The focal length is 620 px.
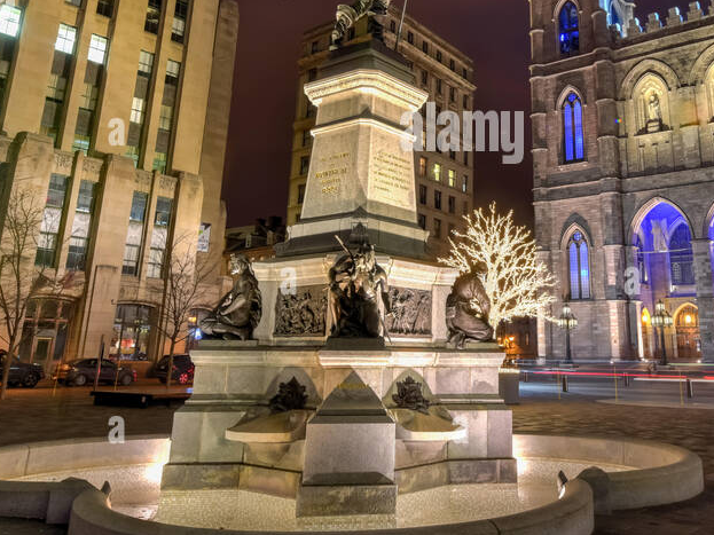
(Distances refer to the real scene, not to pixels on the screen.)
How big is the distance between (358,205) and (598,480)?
4245mm

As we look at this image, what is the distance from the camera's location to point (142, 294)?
41.4 meters

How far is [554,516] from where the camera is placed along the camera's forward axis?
4.81 meters

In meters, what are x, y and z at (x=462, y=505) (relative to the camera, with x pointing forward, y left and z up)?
(6.52, -1.12, -2.36)

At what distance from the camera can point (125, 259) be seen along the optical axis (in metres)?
41.1

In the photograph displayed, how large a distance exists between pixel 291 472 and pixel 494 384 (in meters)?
2.60

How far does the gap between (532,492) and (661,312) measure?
35.8 metres

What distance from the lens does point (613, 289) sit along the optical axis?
4521 cm

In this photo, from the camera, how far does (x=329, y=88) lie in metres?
8.79

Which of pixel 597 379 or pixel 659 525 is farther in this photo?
pixel 597 379

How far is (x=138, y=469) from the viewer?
932 cm

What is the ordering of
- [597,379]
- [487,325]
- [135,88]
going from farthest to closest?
[135,88]
[597,379]
[487,325]

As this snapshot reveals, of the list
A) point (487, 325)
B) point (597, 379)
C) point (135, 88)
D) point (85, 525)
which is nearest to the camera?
point (85, 525)

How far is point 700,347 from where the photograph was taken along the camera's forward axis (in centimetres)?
4263

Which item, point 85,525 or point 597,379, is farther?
point 597,379

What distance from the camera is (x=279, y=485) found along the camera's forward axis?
23.2 ft

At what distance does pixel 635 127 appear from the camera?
159 ft

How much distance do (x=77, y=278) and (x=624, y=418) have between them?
31810 mm

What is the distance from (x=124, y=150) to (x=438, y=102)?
33.8m

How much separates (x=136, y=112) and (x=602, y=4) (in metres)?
38.8

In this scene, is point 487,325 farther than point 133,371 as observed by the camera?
No

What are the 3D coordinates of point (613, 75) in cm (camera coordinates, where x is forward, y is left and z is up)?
(4896, -2208, 1643)

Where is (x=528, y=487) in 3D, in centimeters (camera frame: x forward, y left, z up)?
(734, -205, -251)
